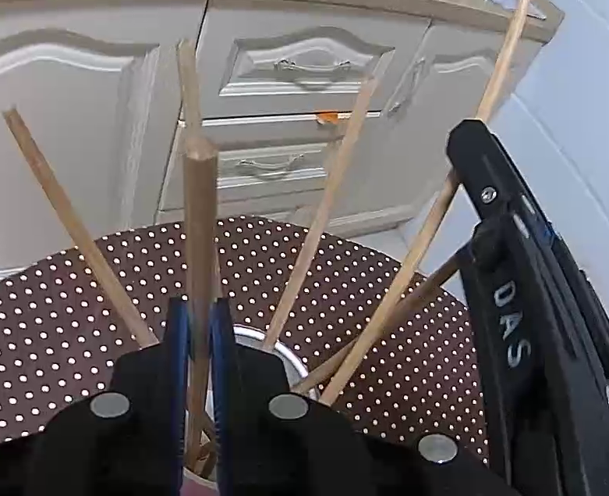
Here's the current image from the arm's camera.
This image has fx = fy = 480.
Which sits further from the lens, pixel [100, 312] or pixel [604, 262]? pixel [604, 262]
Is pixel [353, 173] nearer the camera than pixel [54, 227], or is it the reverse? pixel [54, 227]
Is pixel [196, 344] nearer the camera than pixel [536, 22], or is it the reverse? pixel [196, 344]
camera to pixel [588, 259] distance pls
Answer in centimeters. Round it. ~97 cm
